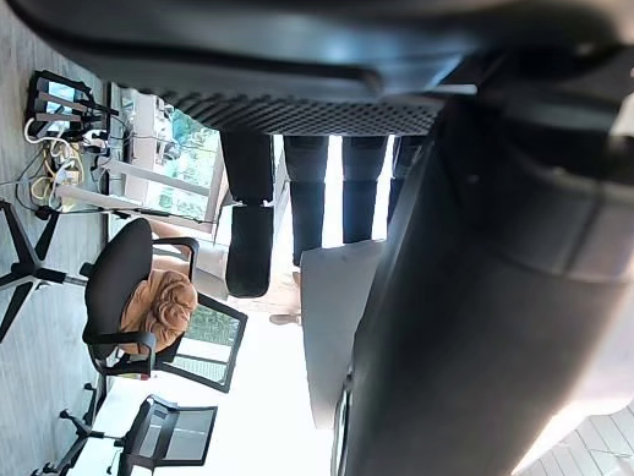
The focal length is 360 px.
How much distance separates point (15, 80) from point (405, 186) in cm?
168.0

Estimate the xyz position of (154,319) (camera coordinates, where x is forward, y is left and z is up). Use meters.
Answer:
(1.574, 0.680, -0.346)

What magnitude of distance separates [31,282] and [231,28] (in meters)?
1.787

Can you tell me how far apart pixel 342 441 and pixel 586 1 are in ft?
0.300

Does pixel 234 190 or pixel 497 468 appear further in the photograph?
pixel 234 190

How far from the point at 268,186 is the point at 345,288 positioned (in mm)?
49

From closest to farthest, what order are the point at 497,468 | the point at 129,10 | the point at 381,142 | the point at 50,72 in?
the point at 129,10
the point at 497,468
the point at 381,142
the point at 50,72

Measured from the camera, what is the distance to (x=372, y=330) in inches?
2.74

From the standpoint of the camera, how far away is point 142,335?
129.6 centimetres

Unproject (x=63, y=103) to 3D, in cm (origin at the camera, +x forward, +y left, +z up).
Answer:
(147.8, 98.8, 52.5)

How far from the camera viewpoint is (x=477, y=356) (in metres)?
0.053

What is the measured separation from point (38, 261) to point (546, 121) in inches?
70.00

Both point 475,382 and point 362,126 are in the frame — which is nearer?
point 475,382

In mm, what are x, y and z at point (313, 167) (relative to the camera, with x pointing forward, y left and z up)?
(142, 1, 28)

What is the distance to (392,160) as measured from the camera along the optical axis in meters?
0.138

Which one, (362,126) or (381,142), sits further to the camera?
(381,142)

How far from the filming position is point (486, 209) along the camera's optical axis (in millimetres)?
46

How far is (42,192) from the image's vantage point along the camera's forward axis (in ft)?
5.215

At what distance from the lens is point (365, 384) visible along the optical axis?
7.1 centimetres

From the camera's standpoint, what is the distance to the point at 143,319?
156.5 centimetres

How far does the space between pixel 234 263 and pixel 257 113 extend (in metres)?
0.073

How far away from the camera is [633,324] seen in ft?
0.386

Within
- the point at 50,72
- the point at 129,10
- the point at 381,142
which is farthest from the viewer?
the point at 50,72
